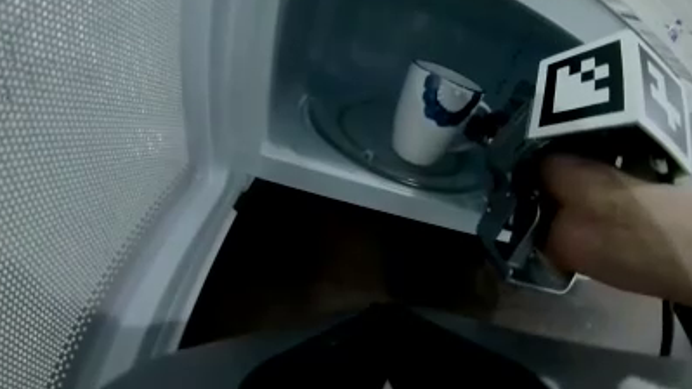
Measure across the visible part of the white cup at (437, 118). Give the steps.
Actual size ≈ 5.9 cm
Edges: (399, 100), (458, 129)
Size in the image = √((458 − 399)² + (129 − 100)²) = 66 px
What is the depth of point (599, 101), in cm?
11.8
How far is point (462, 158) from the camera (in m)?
0.302
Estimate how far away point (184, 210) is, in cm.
13.3
